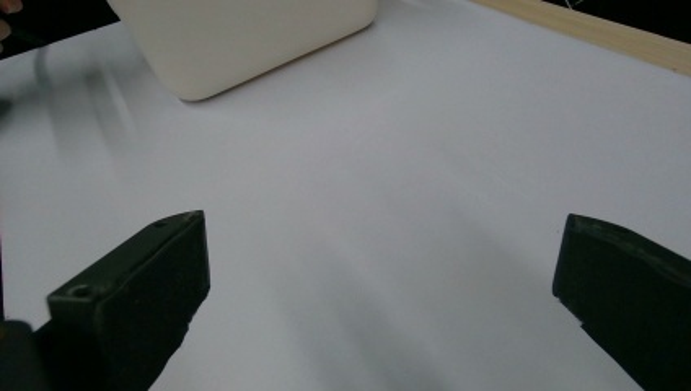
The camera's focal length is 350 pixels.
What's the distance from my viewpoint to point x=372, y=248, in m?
0.215

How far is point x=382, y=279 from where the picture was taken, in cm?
20.1

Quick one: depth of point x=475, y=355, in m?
0.170

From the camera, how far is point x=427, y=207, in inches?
9.0

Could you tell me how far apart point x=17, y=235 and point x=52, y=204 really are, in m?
0.030

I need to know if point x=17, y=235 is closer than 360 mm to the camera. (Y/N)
Y.

